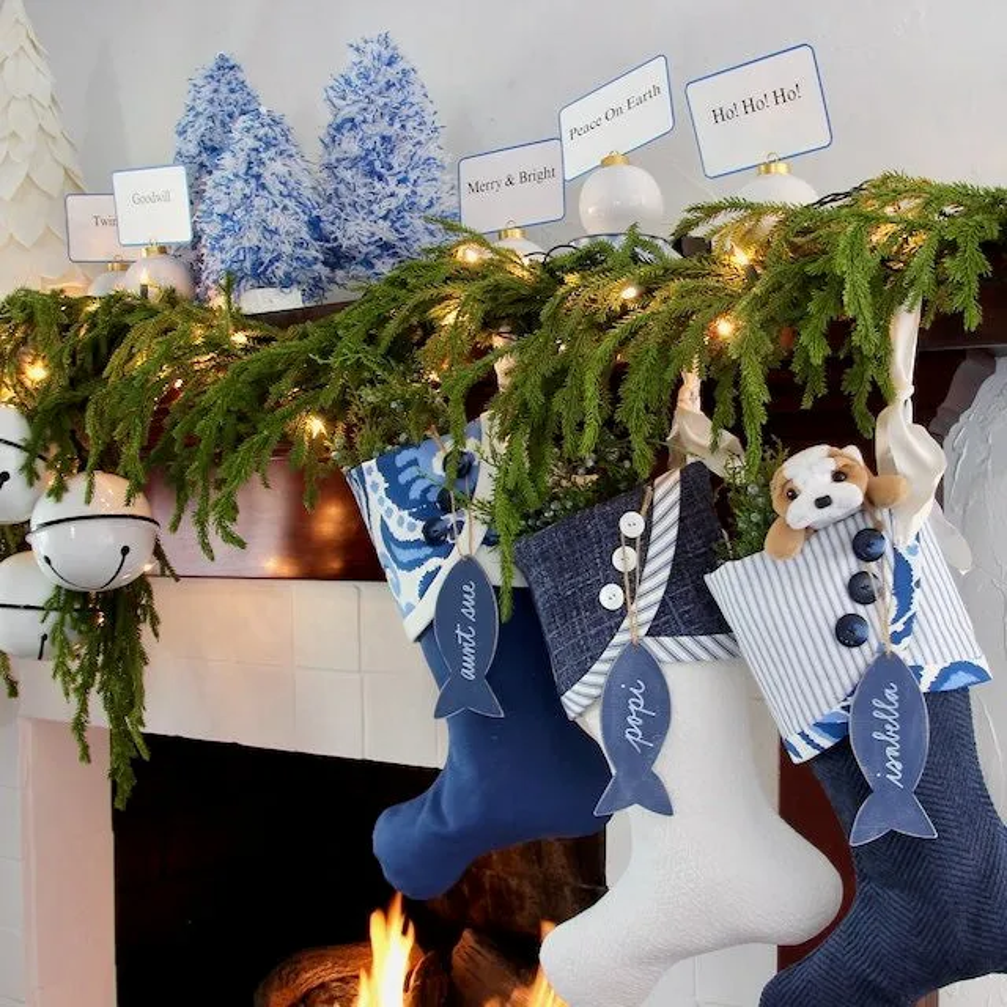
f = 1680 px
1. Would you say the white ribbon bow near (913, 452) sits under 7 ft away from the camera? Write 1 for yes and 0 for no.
1
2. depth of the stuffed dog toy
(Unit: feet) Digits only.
4
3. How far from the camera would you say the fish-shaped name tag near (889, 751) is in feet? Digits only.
4
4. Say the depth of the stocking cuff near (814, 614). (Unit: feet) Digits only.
5
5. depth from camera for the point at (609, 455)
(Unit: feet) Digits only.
5
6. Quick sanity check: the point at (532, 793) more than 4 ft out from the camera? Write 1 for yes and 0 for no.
1
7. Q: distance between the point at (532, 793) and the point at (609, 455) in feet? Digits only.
1
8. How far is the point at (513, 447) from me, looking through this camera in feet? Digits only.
5
